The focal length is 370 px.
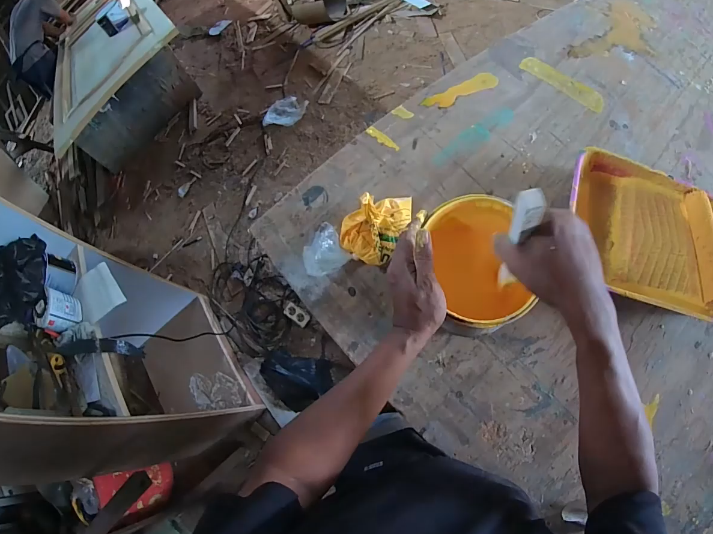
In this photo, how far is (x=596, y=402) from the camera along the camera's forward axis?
285mm

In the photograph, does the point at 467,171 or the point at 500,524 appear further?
the point at 467,171

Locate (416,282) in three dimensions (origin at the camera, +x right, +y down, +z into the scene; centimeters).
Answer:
(7.1, 1.9, 43.5)

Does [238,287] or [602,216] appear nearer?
[602,216]

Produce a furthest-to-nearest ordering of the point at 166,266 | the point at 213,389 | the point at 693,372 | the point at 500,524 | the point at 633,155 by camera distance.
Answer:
1. the point at 166,266
2. the point at 213,389
3. the point at 633,155
4. the point at 693,372
5. the point at 500,524

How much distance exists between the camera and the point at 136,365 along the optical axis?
1.60 meters

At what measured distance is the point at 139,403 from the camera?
1591mm

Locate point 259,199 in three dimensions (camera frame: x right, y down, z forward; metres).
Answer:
(-0.472, -0.318, 1.712)

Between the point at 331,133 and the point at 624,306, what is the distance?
150.1 centimetres

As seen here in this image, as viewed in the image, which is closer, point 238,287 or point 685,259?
point 685,259

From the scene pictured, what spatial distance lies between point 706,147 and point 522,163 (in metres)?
0.54

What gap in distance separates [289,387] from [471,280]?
1.04 meters

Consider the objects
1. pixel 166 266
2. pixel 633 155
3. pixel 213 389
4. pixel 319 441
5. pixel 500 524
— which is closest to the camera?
pixel 500 524

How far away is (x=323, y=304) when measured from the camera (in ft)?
2.25

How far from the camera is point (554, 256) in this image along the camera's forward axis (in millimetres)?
296

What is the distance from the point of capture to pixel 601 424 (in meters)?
0.28

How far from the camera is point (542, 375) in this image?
22.32 inches

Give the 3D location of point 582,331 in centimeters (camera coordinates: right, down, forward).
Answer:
(19.7, 5.9, 27.8)

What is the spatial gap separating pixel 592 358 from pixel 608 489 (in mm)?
171

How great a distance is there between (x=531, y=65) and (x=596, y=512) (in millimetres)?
917

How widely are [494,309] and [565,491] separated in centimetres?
37.6

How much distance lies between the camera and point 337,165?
0.76 m

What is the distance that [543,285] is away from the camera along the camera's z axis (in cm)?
30.6
